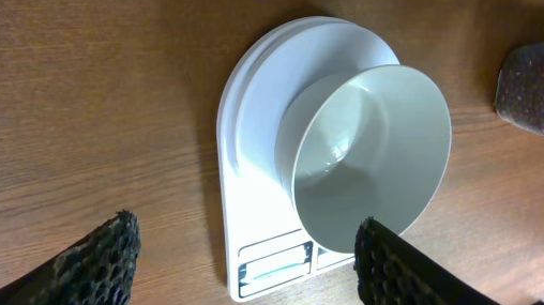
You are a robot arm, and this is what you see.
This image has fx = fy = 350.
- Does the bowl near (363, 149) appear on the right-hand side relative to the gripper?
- yes
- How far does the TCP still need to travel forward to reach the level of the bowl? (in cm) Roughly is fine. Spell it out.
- fifteen centimetres
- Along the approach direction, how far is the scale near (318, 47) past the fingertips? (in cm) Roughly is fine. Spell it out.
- fifteen centimetres
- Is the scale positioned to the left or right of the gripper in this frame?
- right
